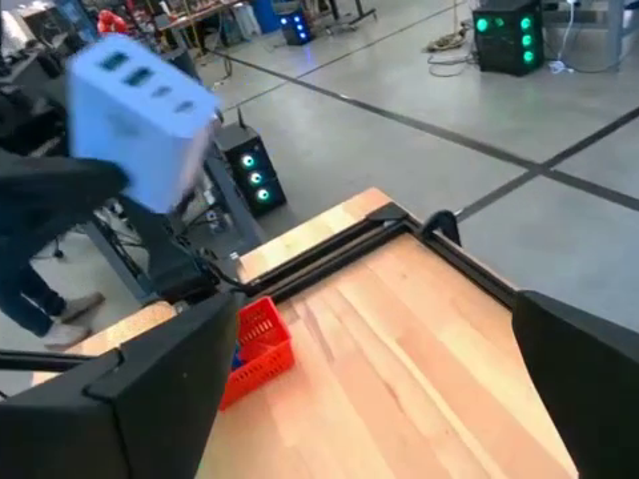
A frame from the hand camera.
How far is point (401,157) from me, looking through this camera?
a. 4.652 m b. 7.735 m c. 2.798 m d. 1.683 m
c
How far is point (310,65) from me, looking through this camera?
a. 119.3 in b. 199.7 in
b
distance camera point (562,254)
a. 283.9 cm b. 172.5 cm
b
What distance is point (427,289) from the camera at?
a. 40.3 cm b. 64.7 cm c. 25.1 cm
b
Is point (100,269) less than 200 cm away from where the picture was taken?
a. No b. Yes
a
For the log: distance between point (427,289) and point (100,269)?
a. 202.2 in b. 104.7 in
b
